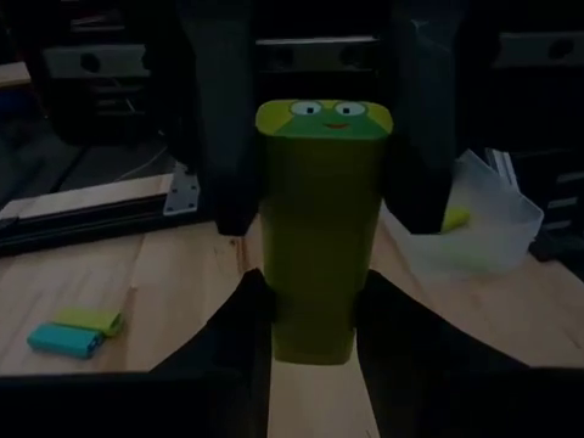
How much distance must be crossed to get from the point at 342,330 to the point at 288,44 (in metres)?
0.08

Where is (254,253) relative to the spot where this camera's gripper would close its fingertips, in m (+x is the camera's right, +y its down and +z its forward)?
(-0.053, 0.023, 0.381)

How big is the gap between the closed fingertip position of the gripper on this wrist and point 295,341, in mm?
16

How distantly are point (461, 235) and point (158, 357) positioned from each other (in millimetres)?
326

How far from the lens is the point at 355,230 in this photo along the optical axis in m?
0.08

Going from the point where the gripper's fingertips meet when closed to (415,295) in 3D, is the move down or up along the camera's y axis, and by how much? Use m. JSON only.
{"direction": "down", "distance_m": 0.057}

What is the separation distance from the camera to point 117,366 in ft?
1.21

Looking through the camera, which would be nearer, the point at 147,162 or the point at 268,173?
the point at 268,173

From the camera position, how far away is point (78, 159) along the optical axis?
9.811 feet

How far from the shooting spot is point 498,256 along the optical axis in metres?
0.41

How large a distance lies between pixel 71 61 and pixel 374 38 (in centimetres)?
9.3

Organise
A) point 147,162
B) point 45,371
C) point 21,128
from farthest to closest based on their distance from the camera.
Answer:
1. point 21,128
2. point 147,162
3. point 45,371

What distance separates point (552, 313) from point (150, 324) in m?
0.39

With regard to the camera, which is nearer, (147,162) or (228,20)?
(228,20)

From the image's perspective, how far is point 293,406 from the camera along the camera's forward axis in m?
0.32

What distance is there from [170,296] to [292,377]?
0.18 metres

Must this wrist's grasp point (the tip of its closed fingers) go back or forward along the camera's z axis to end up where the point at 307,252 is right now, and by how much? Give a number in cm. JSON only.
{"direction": "back", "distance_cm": 2.5}

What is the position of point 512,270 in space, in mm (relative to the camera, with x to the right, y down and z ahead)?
(230, 54, 417)

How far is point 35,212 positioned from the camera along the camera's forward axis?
0.62 metres

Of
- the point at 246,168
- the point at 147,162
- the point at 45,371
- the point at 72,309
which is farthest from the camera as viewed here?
the point at 147,162

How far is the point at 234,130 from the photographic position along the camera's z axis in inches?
2.53

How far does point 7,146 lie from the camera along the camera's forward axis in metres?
2.81

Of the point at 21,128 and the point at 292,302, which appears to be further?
the point at 21,128

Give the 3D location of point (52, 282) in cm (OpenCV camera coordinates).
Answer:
(-30.4, 8.1, 48.6)

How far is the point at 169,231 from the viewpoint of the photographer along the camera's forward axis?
21.75 inches

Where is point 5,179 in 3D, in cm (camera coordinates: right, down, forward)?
(-205.2, -28.4, 272.6)

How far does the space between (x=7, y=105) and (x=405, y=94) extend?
3913 mm
